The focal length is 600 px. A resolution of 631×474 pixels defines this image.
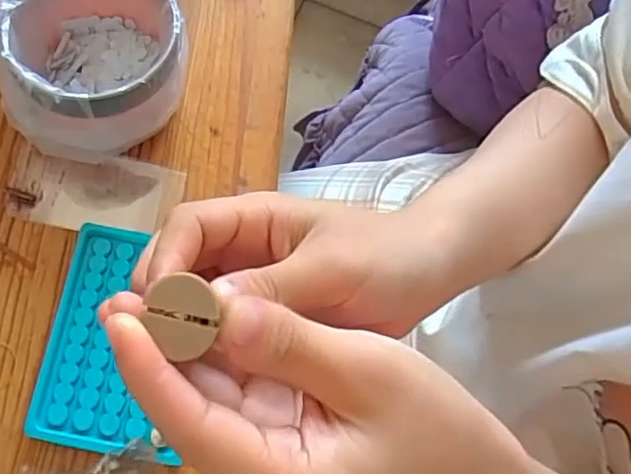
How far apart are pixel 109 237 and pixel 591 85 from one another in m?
0.299

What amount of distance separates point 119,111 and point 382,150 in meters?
0.304

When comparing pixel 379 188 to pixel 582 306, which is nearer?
pixel 582 306

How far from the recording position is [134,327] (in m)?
0.163

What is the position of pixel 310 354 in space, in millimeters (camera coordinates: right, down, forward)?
(-3, 32, 182)

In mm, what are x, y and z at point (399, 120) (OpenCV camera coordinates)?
(79, -118, 608)

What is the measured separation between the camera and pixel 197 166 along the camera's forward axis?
429 millimetres

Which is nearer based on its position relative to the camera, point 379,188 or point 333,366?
point 333,366

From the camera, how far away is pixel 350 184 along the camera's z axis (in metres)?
0.518

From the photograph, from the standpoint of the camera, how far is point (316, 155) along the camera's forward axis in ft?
2.245

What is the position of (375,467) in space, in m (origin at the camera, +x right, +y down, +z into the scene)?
(0.014, 0.062, 0.182)

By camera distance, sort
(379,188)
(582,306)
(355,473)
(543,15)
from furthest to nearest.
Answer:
(379,188), (543,15), (582,306), (355,473)

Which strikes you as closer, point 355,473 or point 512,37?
point 355,473

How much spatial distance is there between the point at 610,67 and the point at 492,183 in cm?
9.5

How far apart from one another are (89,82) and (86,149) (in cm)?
6.6

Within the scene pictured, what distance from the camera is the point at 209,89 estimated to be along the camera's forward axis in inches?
17.92

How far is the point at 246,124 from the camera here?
1.479 feet

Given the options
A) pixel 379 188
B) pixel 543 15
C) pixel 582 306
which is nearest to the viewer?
pixel 582 306

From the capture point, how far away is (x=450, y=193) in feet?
0.917

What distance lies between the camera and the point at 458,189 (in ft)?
0.927

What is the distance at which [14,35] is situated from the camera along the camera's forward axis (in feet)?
1.139

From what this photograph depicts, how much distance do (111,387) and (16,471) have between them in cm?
7.0

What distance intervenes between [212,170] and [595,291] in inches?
9.85
